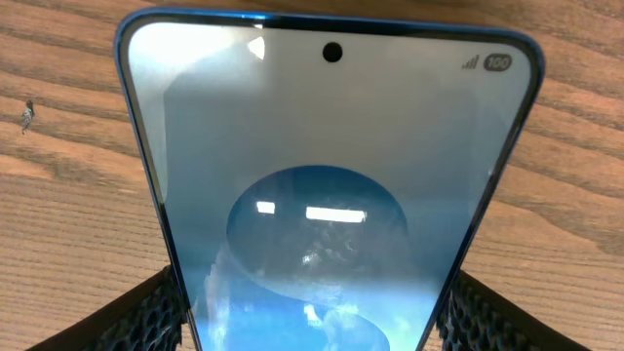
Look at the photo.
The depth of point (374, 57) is seven centimetres.
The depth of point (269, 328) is ten centimetres.
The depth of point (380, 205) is eight centimetres.
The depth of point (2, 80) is eleven centimetres.
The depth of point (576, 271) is thirteen centimetres.
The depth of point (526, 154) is twelve centimetres.
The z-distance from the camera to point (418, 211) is eight centimetres.
